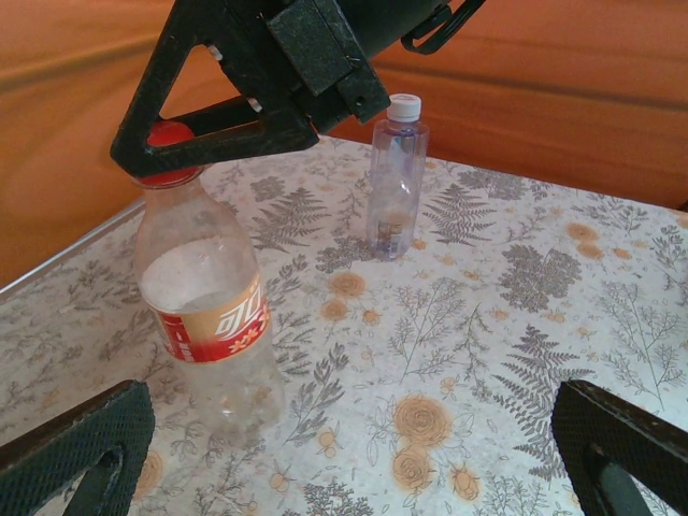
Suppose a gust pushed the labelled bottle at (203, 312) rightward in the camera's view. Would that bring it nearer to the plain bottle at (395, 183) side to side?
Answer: yes
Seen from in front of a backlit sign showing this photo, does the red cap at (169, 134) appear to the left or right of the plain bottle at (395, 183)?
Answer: left
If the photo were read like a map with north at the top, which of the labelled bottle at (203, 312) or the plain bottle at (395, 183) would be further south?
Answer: the labelled bottle
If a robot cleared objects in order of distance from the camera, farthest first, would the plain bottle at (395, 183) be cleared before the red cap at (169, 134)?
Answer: yes
